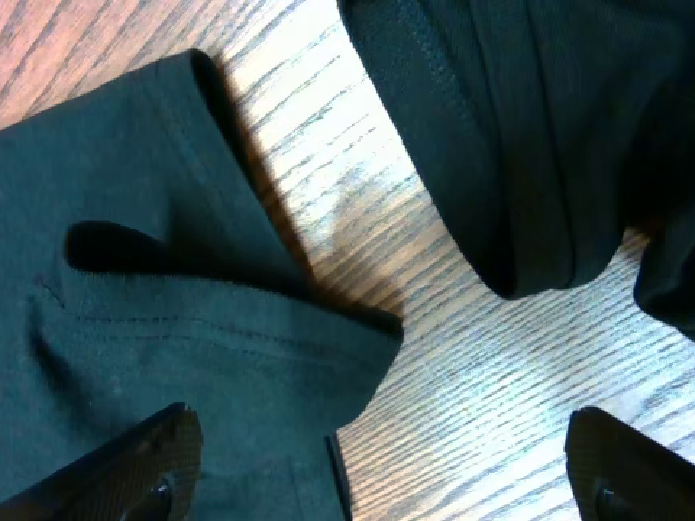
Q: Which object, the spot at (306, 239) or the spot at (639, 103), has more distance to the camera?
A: The spot at (306, 239).
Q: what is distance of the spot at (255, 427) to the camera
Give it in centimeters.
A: 16.2 centimetres.
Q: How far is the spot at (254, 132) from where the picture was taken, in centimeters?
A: 15.0 centimetres.
